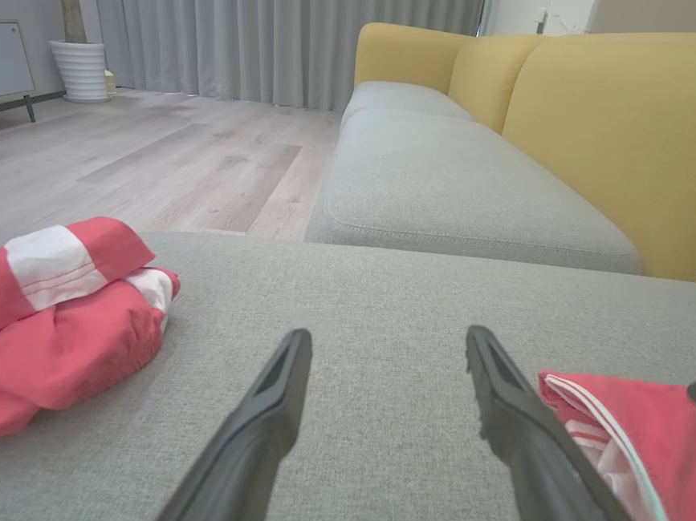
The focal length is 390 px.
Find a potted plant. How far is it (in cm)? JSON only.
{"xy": [77, 54], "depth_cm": 248.8}
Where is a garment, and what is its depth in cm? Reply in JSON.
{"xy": [20, 325], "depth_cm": 21.5}
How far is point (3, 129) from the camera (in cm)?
192.4
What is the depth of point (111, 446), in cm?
20.2
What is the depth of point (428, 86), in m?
2.557
